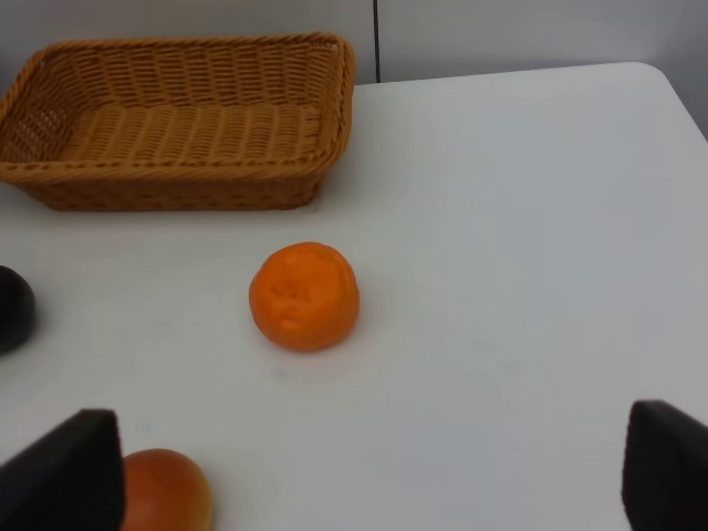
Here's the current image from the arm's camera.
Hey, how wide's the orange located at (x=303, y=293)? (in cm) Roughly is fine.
7 centimeters, roughly.

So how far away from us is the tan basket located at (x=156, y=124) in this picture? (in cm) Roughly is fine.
It's about 65 centimeters away.

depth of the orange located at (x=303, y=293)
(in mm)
Roughly 420 millimeters from the viewpoint.

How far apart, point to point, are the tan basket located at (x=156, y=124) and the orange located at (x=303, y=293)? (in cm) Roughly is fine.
I get 32 centimeters.

